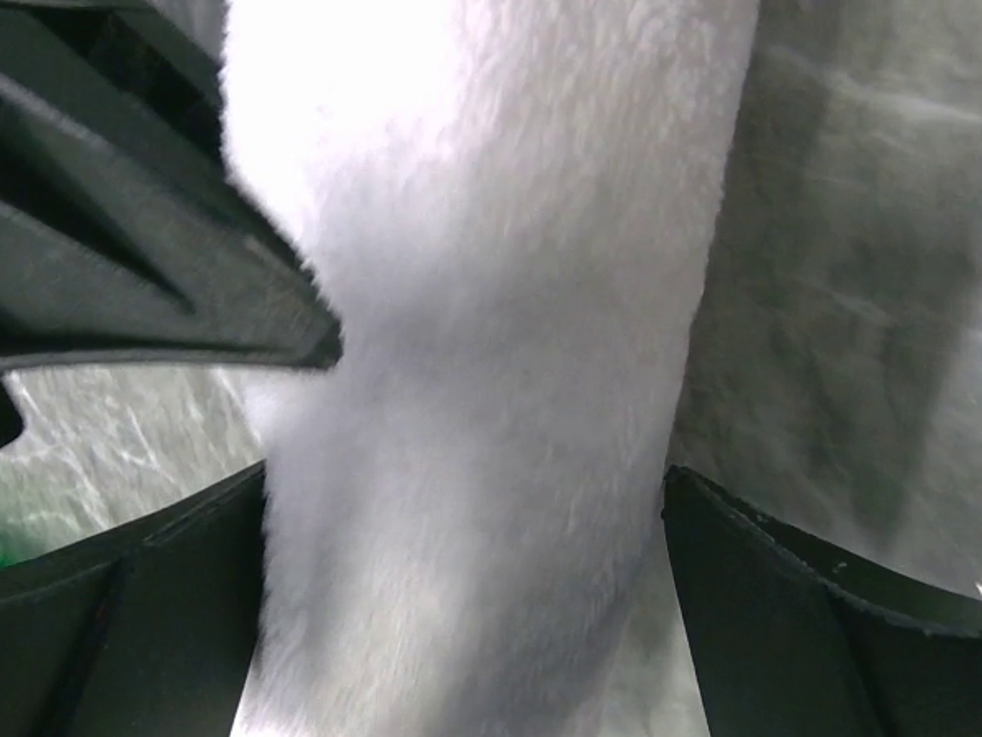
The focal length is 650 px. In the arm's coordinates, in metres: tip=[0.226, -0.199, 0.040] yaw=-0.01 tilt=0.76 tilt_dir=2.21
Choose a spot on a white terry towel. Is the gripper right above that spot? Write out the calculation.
White terry towel: at (491, 173)
Spot straight below the gripper: (476, 476)
Offset right in the image ≈ 0.022 m
Offset up in the image ≈ 0.065 m
Image right, in the arm's axes = (cos(yaw), sin(yaw)) = (cos(-0.01), sin(-0.01)) = (1.000, -0.010)
Image up, in the arm's axes = (-sin(yaw), cos(yaw)) = (0.010, 1.000)
Move = offset right × image right + offset up × image up = 0.022 × (1.000, -0.010) + 0.065 × (0.010, 1.000) = (0.023, 0.065) m
New position = tip + move = (0.226, -0.199) + (0.023, 0.065) = (0.249, -0.134) m
Distance to move = √(0.023² + 0.065²) = 0.069 m
Lined up (within 0.02 m)? 0.069 ≥ 0.02, so no
